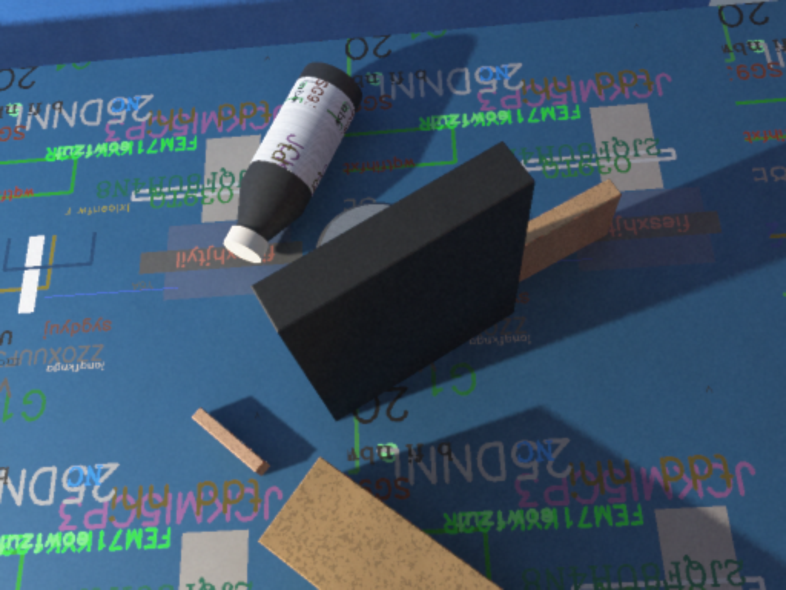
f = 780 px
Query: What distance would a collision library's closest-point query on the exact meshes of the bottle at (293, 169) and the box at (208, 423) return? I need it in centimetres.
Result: 11.3
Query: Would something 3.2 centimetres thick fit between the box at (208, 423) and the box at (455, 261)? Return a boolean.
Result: True
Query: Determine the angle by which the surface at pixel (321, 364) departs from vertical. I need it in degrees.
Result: 0
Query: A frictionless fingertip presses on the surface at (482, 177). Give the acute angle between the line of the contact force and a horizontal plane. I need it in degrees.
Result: 90
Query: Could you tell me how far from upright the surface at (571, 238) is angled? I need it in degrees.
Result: 0
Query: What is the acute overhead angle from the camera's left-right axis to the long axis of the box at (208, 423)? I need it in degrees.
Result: 39
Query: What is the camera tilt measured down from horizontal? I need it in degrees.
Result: 67
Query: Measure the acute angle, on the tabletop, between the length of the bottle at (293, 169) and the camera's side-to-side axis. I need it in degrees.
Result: 66
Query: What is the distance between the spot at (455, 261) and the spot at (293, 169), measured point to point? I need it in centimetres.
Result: 19.5
